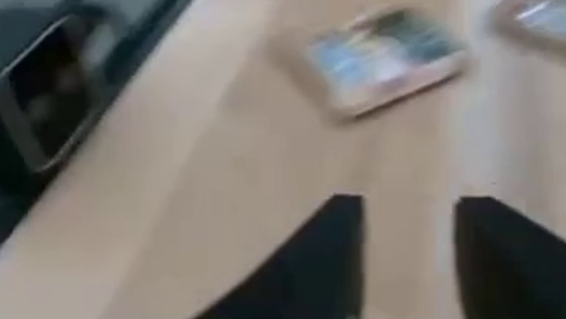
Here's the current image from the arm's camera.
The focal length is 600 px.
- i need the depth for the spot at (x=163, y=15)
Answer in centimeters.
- ~31.1 cm
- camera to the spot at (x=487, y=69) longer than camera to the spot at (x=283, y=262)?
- yes
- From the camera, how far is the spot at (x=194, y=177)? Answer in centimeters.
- ~23.5 cm
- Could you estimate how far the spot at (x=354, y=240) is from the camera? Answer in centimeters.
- ~8.3 cm
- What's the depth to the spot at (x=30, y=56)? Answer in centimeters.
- ~20.8 cm
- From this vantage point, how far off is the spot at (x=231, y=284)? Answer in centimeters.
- ~20.2 cm
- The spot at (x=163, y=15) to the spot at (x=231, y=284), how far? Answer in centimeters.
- ~16.4 cm
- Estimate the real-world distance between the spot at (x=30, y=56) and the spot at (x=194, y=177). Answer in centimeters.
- ~7.1 cm
